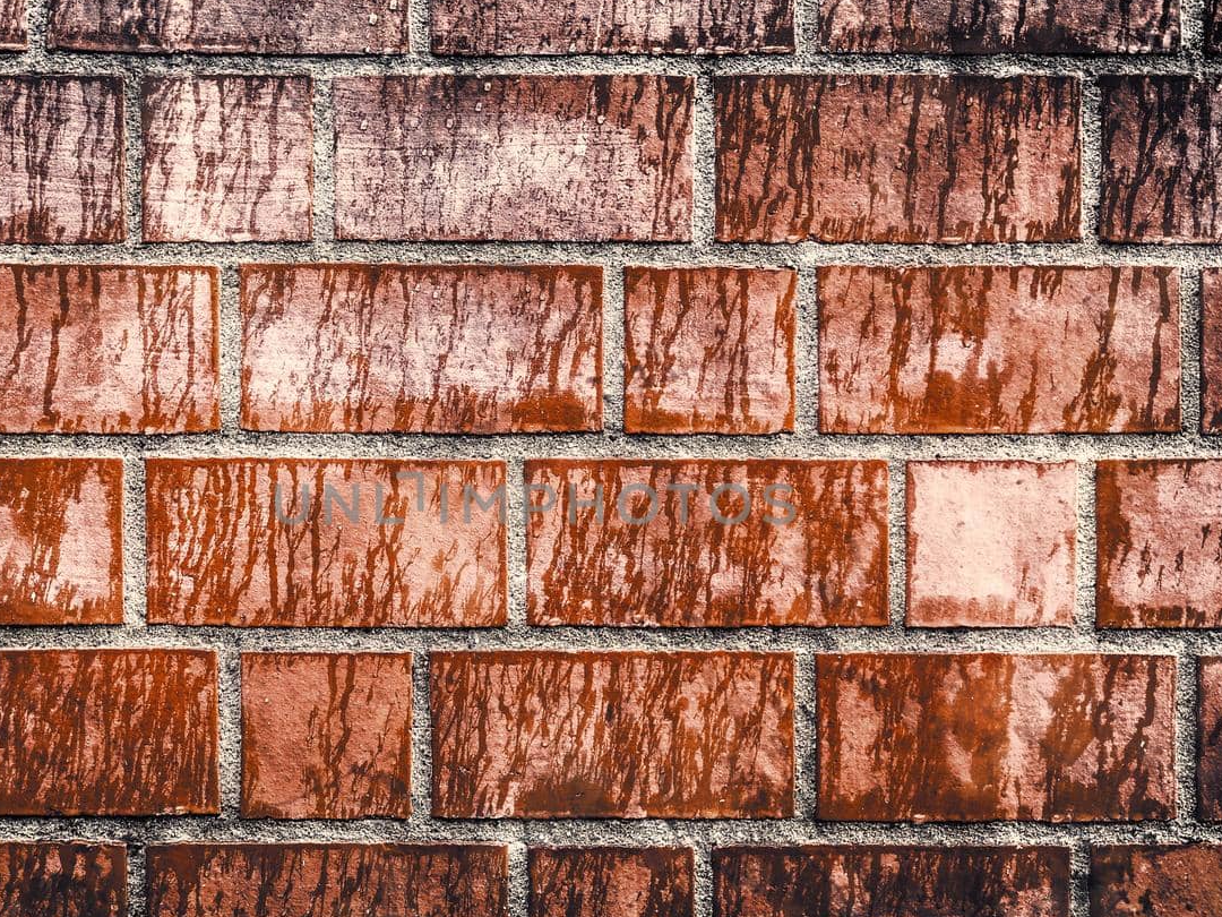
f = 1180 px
the brick located at (1000, 350) major axis length = 238mm.
